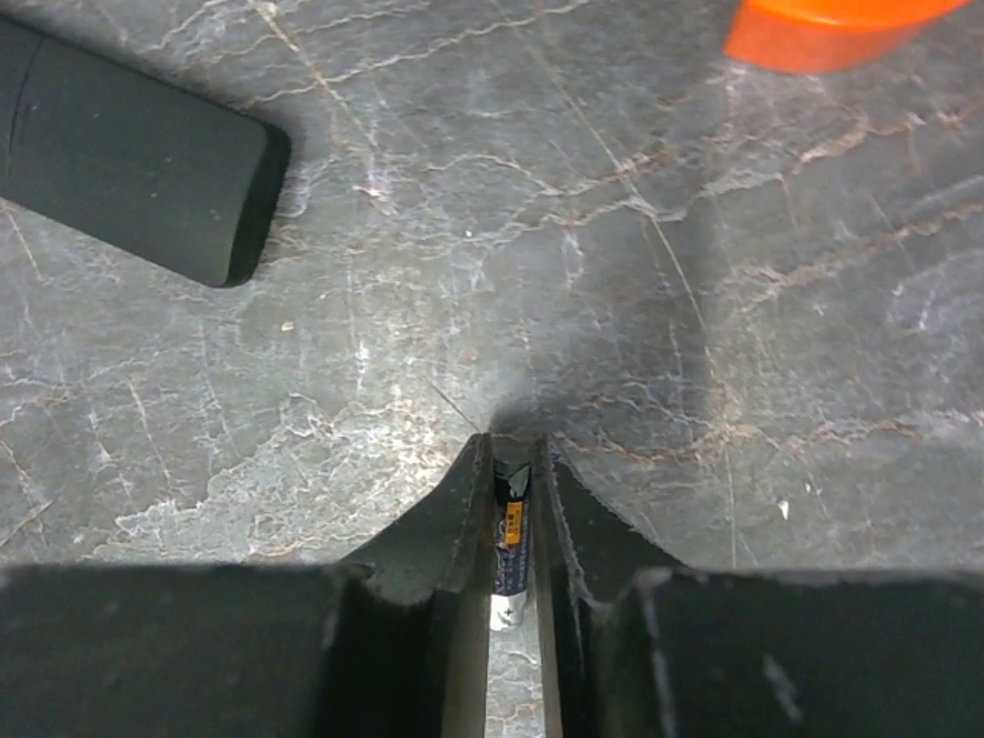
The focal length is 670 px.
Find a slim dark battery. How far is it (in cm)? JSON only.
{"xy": [14, 111], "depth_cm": 14.6}
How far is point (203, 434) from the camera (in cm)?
16.8
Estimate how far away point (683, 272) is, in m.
0.140
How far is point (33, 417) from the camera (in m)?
0.176
